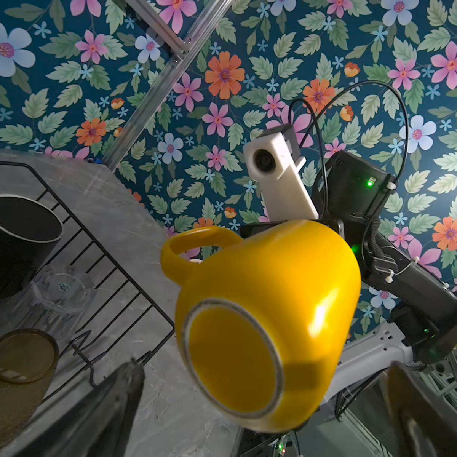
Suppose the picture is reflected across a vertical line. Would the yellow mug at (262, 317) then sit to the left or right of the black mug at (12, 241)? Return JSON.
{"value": "left"}
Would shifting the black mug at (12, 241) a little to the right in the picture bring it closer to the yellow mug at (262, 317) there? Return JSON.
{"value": "yes"}
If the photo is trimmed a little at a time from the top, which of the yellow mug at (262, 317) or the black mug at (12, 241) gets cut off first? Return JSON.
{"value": "the black mug"}
